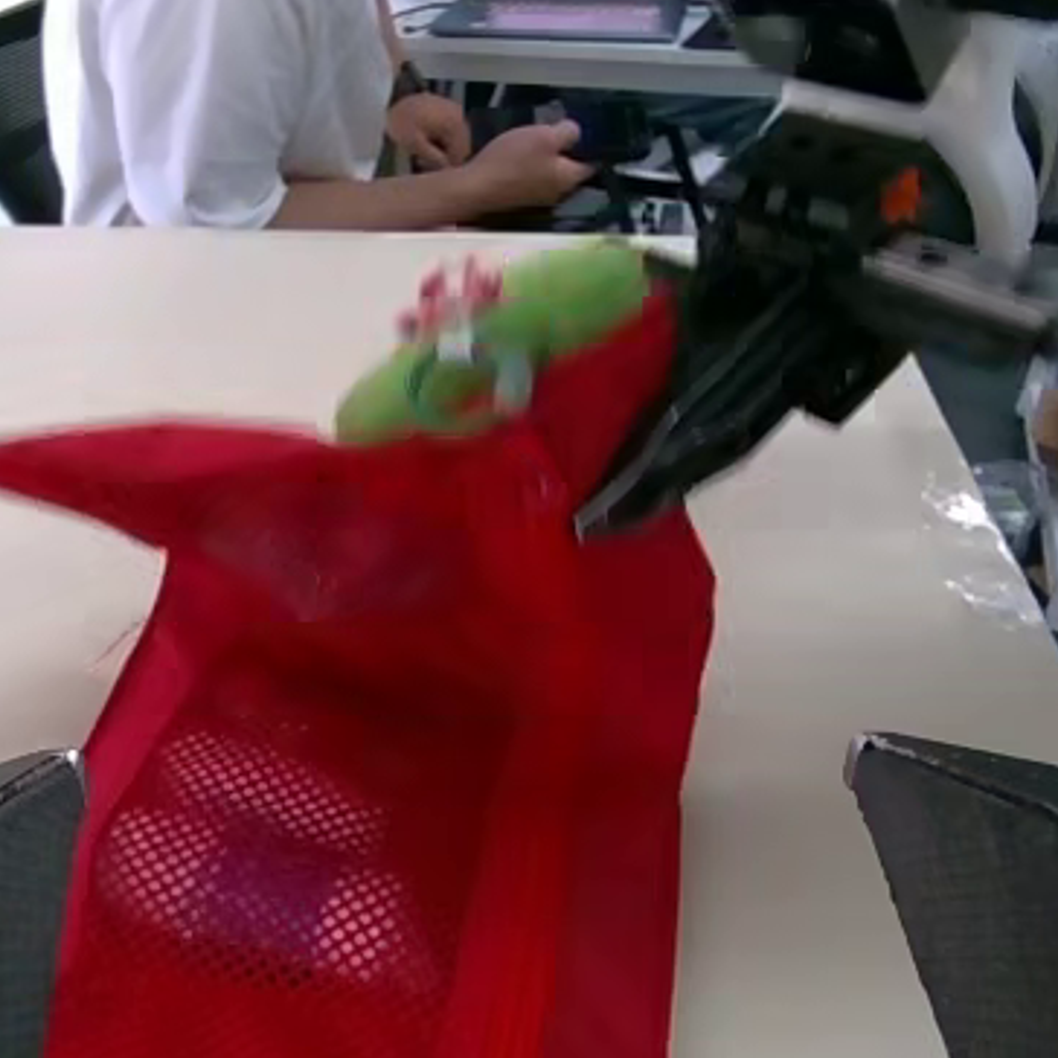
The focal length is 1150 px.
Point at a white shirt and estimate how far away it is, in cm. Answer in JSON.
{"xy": [204, 88], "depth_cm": 84.6}
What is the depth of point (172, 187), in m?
0.867
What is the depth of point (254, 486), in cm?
25.3
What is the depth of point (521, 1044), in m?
0.254
